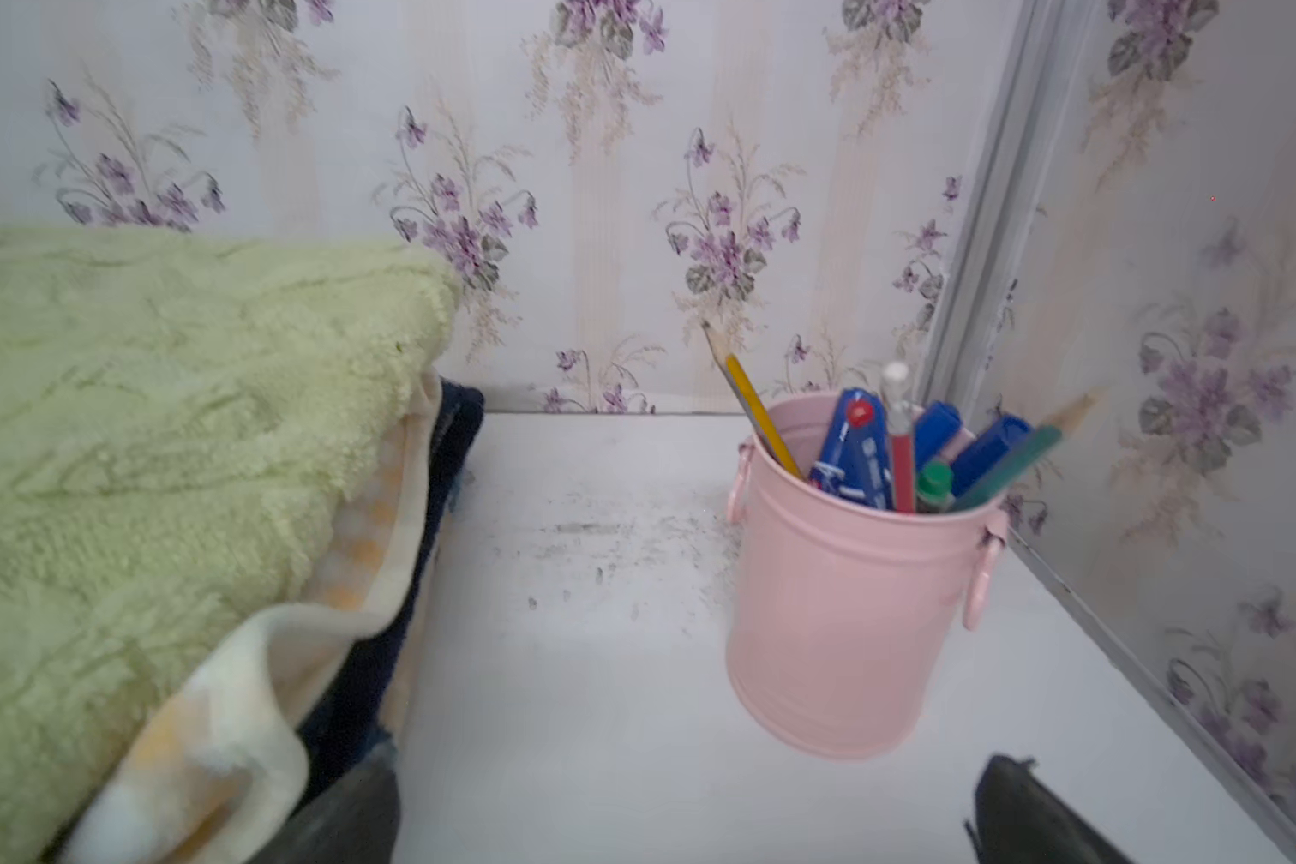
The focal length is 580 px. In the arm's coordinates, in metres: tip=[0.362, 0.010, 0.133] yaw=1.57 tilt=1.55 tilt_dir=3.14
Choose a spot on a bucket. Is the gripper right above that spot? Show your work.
Bucket: pixel (845, 605)
Spot straight below the gripper: below the image
Offset right in the image ≈ 0.061 m
Offset up in the image ≈ 0.098 m
Image right, in the arm's axes = (cos(yaw), sin(yaw)) = (cos(1.57), sin(1.57)) = (0.001, 1.000)
Image up, in the arm's axes = (-sin(yaw), cos(yaw)) = (-1.000, 0.001)
Move = offset right × image right + offset up × image up = 0.061 × (0.001, 1.000) + 0.098 × (-1.000, 0.001) = (-0.098, 0.061) m
Goal = tip + move = (0.362, 0.010) + (-0.098, 0.061) = (0.264, 0.071) m
Distance to move = √((-0.098)² + 0.061²) = 0.115 m
Lined up (within 0.02 m)? 0.115 ≥ 0.02, so no
